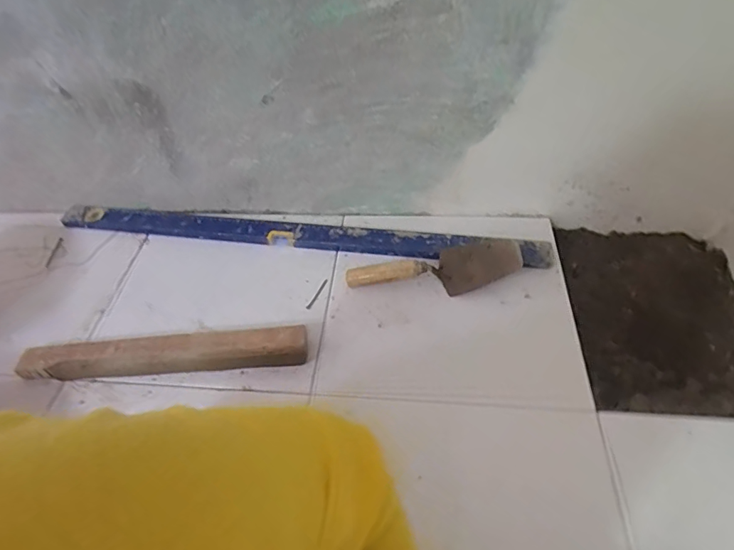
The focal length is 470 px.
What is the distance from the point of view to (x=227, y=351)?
0.707 meters

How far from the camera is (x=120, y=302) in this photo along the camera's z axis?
0.866 metres

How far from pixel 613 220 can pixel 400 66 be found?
50.5 cm

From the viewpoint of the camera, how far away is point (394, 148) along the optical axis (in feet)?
2.717

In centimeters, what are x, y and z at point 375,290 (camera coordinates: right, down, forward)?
(1.5, 2.7, 82.0)

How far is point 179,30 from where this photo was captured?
0.729 meters

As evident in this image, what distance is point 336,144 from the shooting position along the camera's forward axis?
2.734 feet

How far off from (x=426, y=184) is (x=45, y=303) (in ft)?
2.535

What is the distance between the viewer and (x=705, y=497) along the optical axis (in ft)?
1.837

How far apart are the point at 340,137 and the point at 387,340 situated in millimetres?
362

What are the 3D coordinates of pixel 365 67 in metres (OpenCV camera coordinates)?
(-0.002, -0.321, 0.725)

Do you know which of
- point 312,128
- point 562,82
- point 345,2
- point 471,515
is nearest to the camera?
point 471,515

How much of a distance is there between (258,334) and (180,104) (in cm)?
43.1

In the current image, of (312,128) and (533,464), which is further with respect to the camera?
(312,128)

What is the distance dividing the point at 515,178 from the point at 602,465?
1.607ft

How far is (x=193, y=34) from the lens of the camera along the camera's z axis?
731 mm

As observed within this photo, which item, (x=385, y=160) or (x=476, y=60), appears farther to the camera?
(x=385, y=160)

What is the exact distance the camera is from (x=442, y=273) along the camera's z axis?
0.817 m

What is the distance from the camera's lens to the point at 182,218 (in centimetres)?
95.9

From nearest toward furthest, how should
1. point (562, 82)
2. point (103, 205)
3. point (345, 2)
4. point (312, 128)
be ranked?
point (345, 2) → point (562, 82) → point (312, 128) → point (103, 205)

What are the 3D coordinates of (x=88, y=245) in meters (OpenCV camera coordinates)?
(-0.579, -0.061, 0.960)

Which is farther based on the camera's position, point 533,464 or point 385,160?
point 385,160

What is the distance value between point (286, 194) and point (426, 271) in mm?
342
